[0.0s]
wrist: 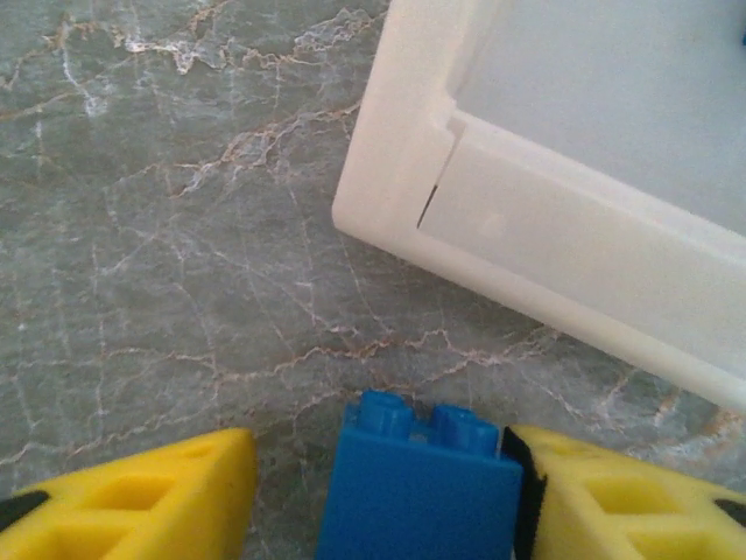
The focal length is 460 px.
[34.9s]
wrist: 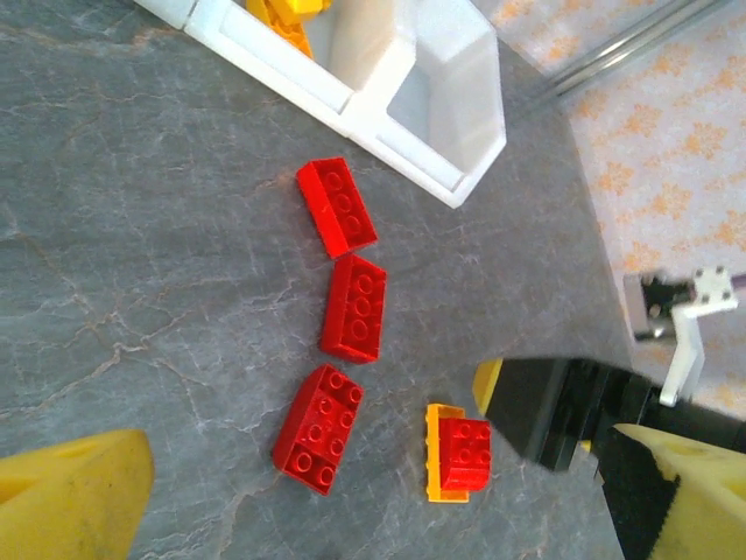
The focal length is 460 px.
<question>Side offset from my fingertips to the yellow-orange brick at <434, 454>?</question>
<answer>Right 4.2 cm</answer>
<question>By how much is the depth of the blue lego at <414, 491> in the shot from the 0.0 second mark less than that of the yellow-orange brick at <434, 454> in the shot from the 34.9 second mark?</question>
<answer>23.7 cm</answer>
